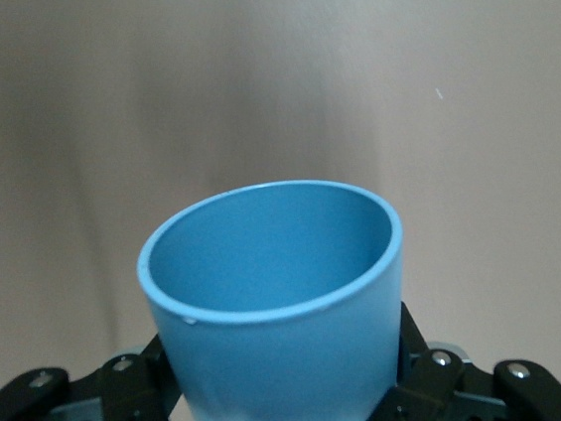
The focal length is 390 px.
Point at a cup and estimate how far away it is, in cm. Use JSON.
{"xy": [270, 281], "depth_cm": 16.2}
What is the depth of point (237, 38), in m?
0.251
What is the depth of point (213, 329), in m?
0.091
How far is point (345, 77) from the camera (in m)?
0.250
